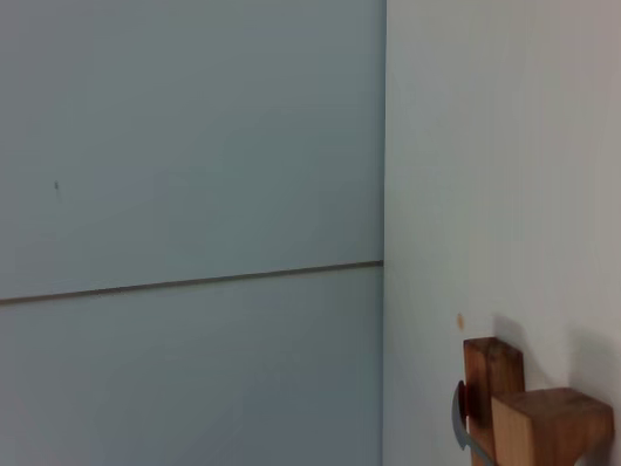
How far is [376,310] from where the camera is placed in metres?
0.52

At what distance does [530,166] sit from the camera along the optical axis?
27.6 centimetres

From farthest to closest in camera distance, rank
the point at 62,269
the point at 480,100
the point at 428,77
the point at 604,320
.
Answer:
the point at 62,269
the point at 428,77
the point at 480,100
the point at 604,320

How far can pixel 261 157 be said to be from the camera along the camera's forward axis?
18.60 inches

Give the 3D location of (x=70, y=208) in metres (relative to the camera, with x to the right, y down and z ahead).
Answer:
(-0.150, -0.015, 0.450)

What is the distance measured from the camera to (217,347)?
0.50 metres

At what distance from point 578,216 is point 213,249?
0.28m

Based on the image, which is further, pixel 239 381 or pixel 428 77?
pixel 239 381

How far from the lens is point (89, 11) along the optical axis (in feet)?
1.41

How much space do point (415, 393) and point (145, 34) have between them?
0.28 metres

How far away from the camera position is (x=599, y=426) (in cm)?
23.2

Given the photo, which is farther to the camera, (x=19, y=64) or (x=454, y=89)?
(x=19, y=64)

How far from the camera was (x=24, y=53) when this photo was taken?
1.396ft

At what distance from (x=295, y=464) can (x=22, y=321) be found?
22.1cm

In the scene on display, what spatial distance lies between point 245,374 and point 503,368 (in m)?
0.25

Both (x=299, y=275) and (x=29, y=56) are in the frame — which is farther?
(x=299, y=275)

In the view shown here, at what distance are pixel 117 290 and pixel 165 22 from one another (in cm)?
17.4

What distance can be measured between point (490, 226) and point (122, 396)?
29.0 cm

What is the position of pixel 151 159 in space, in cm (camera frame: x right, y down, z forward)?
(-10.1, -4.7, 45.6)

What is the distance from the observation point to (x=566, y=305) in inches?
10.12

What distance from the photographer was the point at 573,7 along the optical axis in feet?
0.78

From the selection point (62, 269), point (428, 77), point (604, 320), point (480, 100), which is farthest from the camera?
point (62, 269)

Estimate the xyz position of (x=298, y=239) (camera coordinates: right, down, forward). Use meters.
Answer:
(-0.009, 0.004, 0.491)
